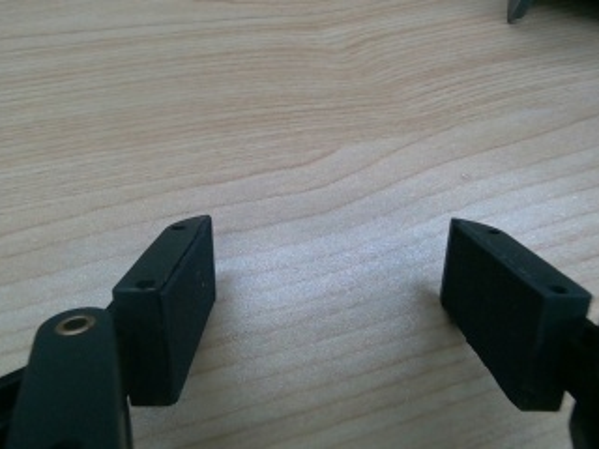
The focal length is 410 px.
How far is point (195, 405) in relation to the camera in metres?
0.094

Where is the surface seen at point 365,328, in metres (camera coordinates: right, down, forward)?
(0.017, 0.027, 0.104)

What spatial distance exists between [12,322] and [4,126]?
0.072 metres

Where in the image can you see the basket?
(519, 10)

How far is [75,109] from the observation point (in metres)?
0.138

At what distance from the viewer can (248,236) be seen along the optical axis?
0.382ft

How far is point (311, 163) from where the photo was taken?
0.130 meters

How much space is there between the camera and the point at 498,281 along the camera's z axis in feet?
0.246

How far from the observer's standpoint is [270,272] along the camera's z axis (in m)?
0.111

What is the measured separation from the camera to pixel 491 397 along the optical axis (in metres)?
0.097

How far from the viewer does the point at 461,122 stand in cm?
14.0

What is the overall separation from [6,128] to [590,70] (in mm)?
212

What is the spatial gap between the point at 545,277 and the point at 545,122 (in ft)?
0.313

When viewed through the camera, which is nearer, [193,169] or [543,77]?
[193,169]

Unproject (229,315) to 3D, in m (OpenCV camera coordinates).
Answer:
(-0.018, 0.024, 0.105)

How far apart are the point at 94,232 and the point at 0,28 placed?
0.111 m

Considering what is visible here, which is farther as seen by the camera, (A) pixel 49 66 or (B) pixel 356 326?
(A) pixel 49 66
